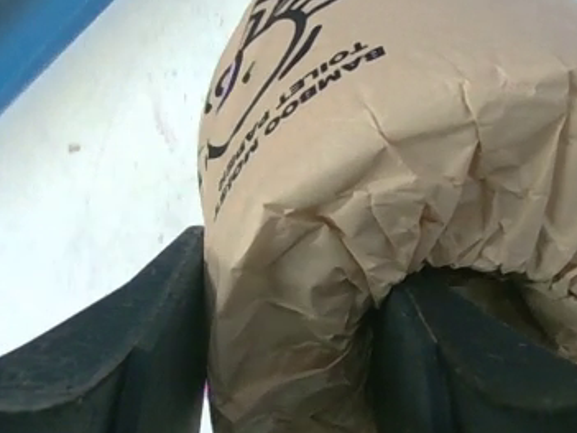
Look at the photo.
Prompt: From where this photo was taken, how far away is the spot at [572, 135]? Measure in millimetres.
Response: 101

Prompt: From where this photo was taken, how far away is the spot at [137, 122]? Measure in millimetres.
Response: 382

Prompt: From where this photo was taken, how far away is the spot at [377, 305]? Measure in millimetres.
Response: 115

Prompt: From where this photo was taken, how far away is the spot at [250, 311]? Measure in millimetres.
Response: 110

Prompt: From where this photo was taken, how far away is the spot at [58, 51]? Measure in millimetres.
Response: 442

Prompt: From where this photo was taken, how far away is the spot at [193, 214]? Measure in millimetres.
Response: 344

